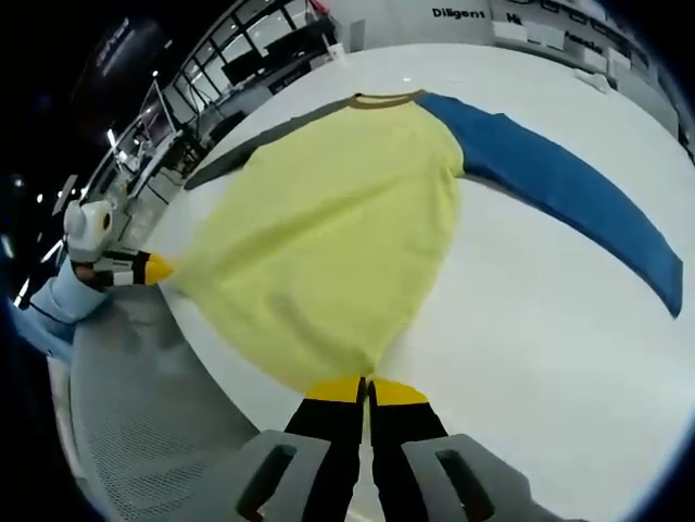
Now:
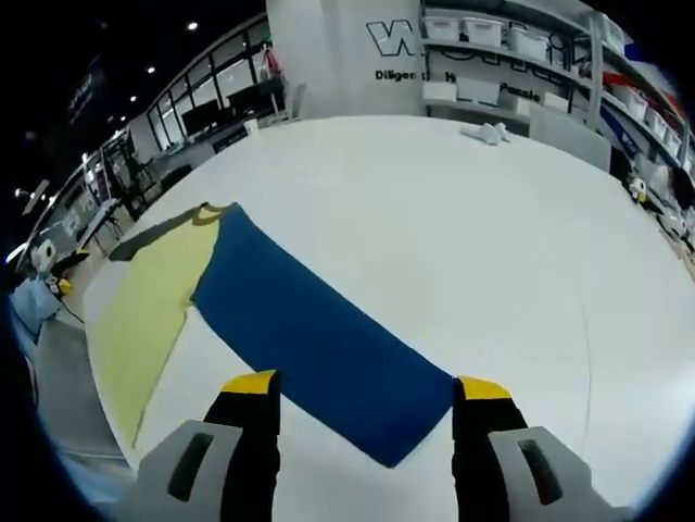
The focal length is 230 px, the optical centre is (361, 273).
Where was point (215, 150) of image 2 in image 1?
[272, 91]
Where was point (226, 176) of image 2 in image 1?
[354, 80]
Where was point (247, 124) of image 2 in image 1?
[331, 48]
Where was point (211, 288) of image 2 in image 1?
[487, 159]
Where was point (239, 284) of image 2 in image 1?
[525, 159]
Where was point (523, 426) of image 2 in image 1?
on the gripper
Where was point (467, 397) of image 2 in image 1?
on the gripper
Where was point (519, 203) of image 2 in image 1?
out of view
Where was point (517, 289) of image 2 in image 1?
out of view
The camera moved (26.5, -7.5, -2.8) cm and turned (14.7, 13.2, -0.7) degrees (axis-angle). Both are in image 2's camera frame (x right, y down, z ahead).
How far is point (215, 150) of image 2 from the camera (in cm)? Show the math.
Same point in image 1: (272, 91)
Lens distortion: too large to triangulate
Depth by eye ≈ 169.8 cm
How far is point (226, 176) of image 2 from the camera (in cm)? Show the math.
Same point in image 1: (354, 80)
Lens distortion: too large to triangulate
Depth by eye ≈ 52.5 cm
